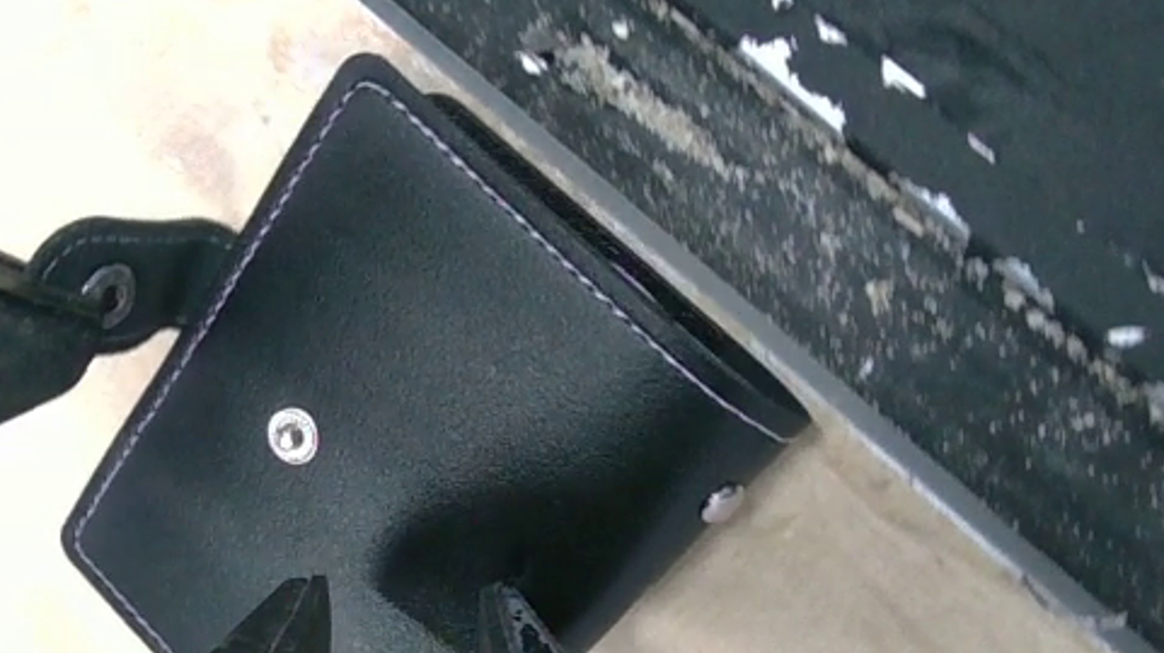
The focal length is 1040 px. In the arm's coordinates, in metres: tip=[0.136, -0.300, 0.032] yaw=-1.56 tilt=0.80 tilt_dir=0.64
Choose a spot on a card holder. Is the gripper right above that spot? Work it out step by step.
Card holder: at (451, 414)
Going straight down, the gripper lands at: (433, 588)
Offset right in the image ≈ 0.003 m
Offset up in the image ≈ 0.027 m
Image right, in the arm's axes = (cos(yaw), sin(yaw)) = (cos(-1.56), sin(-1.56)) = (0.011, -1.000)
Image up, in the arm's axes = (-sin(yaw), cos(yaw)) = (1.000, 0.011)
Move = offset right · image right + offset up · image up = 0.003 · (0.011, -1.000) + 0.027 · (1.000, 0.011) = (0.027, -0.003) m
Goal = tip + move = (0.136, -0.300) + (0.027, -0.003) = (0.163, -0.303) m
Distance to move = √(0.027² + (-0.003)²) = 0.027 m
Lined up (within 0.02 m)? 0.027 ≥ 0.02, so no
